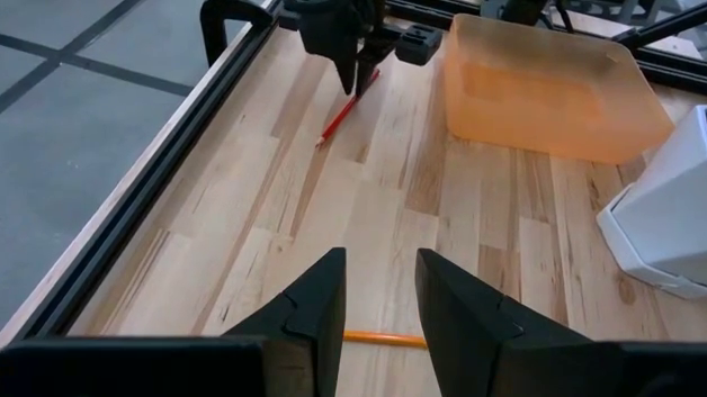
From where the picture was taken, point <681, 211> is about 12.4 in away.
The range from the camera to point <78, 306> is 11.2 in.
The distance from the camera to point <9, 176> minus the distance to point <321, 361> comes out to 49.3 in.
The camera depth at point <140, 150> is 57.0 in.
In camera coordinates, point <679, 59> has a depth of 24.1 in.
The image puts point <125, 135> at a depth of 58.4 in.
